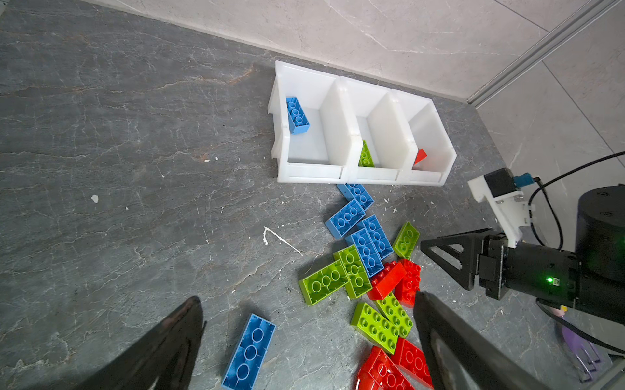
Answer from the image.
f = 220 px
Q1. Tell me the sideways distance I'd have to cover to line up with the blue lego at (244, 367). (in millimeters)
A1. left by 71 mm

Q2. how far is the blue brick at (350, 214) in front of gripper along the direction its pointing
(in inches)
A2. 9.4 in

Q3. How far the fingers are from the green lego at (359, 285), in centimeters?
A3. 24.9 cm

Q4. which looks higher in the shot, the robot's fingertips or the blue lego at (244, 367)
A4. the robot's fingertips

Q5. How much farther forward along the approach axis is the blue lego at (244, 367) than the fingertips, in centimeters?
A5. 6.7 cm

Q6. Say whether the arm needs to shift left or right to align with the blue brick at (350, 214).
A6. right

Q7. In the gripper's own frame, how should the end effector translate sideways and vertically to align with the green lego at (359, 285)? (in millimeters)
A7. right by 71 mm and down by 176 mm

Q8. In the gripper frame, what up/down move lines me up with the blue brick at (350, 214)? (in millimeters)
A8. down by 114 mm

